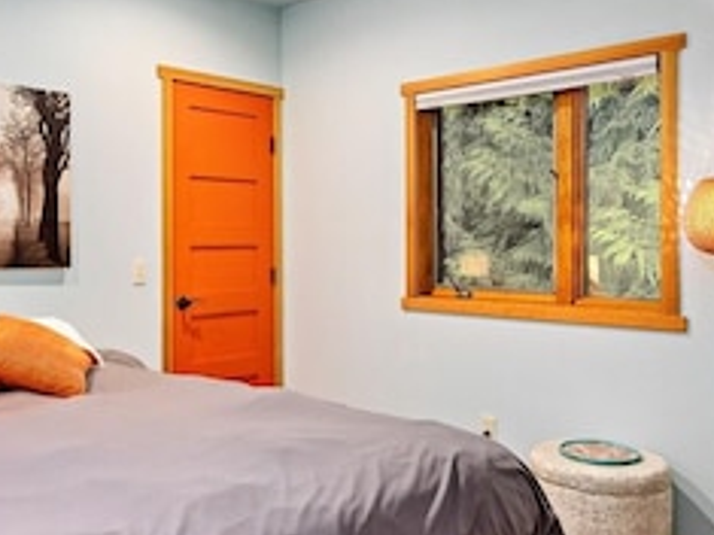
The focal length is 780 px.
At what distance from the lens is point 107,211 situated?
12.0 ft

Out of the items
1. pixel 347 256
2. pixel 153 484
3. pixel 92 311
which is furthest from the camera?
pixel 347 256

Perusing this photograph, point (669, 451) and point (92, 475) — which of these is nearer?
point (92, 475)

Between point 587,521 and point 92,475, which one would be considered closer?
point 92,475

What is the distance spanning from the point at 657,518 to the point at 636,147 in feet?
4.87

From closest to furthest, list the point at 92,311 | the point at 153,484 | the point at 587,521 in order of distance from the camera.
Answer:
the point at 153,484 < the point at 587,521 < the point at 92,311

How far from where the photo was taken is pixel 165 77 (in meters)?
3.89

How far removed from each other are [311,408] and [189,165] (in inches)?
79.6

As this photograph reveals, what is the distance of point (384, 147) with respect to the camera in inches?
164

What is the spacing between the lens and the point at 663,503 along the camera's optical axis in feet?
10.1

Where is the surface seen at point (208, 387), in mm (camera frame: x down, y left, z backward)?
(423, 550, -2727)

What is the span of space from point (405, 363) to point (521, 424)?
666 millimetres

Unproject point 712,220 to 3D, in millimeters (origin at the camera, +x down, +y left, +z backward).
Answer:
(-173, -1206, -2916)

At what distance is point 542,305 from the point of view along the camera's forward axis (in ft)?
12.2

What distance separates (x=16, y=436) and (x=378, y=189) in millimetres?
2543

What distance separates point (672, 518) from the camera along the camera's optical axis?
130 inches

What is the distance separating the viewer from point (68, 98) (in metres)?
3.45

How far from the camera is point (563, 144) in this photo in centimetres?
367

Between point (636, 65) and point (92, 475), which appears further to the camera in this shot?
point (636, 65)

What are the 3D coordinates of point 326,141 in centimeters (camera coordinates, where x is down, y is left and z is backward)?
(-72, 21, -439)

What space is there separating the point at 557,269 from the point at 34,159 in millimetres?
2426

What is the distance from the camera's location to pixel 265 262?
4.51 meters

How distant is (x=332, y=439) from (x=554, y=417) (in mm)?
1828
